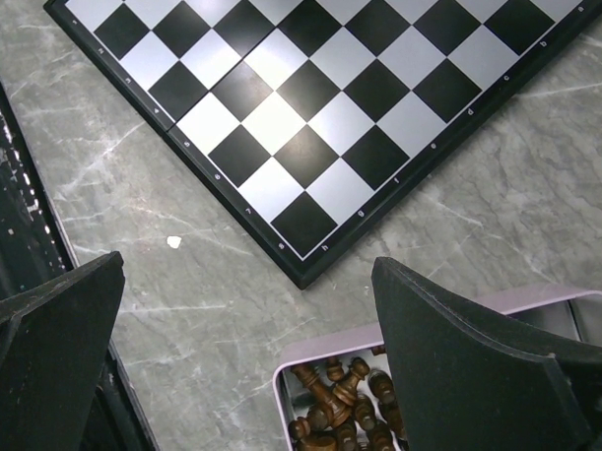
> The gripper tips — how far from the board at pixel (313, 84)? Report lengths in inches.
6.9
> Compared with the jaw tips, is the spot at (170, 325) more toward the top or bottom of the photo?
bottom
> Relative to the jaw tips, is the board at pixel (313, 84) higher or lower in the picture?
higher
